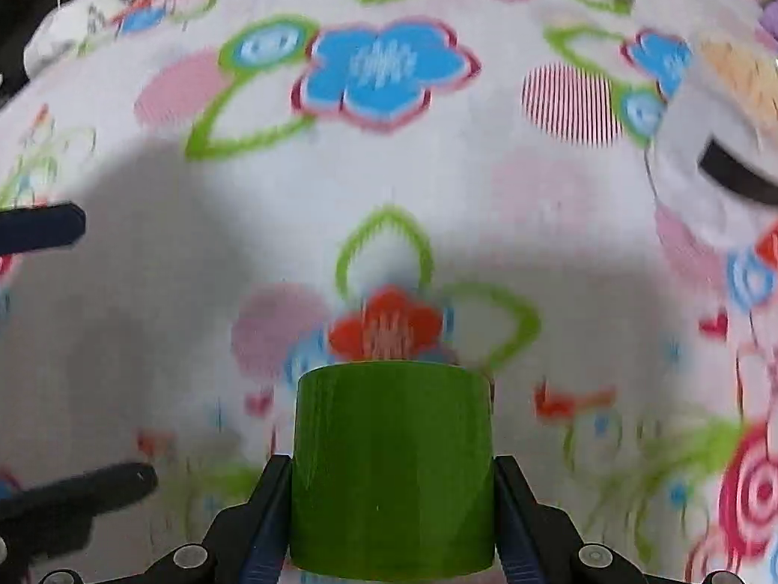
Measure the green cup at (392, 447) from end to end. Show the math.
Physical size ≈ 4.6 cm
Opposite edges: (392, 361), (392, 581)
Apparent size = 581 - 361 = 220 px
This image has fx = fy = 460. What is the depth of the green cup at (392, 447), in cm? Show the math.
Depth = focal length * physical size / apparent size = 460 * 4.6 / 220 = 9.6 cm
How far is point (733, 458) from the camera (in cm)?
14.1
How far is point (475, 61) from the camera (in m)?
0.194
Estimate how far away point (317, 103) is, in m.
0.189
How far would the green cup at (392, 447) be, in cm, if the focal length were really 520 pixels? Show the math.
Depth = focal length * physical size / apparent size = 520 * 4.6 / 220 = 10.9 cm
